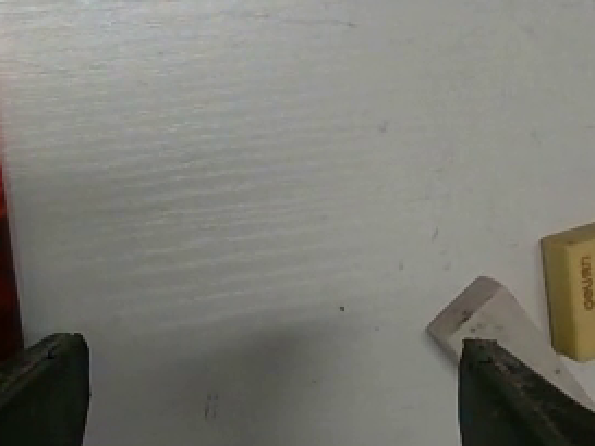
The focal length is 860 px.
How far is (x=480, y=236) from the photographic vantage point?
217mm

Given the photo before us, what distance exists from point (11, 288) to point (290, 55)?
0.080 metres

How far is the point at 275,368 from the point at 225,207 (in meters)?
0.042

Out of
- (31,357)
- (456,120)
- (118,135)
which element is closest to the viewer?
(31,357)

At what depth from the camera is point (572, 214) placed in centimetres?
22.4

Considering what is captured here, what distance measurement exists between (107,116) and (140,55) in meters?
0.015

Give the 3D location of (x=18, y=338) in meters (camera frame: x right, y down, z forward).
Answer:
(-0.060, 0.025, 0.184)

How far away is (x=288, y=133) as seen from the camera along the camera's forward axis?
0.648 ft

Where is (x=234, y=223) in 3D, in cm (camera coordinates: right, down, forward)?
(-1.5, 0.0, 19.7)

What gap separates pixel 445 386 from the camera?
22.2 cm

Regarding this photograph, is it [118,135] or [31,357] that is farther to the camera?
[118,135]

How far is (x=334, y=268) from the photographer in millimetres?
207

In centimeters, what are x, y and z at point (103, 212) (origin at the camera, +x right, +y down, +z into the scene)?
(-4.3, -0.2, 18.8)

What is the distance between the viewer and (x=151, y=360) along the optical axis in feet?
0.648

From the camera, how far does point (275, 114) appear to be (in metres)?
0.196

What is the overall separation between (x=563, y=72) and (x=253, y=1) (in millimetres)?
81

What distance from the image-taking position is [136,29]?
7.22 inches

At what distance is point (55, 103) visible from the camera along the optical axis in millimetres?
181

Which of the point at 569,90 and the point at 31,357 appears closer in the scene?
the point at 31,357

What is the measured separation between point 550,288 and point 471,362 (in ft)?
0.305

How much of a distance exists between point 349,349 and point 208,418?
0.127ft

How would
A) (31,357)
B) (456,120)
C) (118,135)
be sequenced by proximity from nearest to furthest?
(31,357), (118,135), (456,120)

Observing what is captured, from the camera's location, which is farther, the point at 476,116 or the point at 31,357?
the point at 476,116
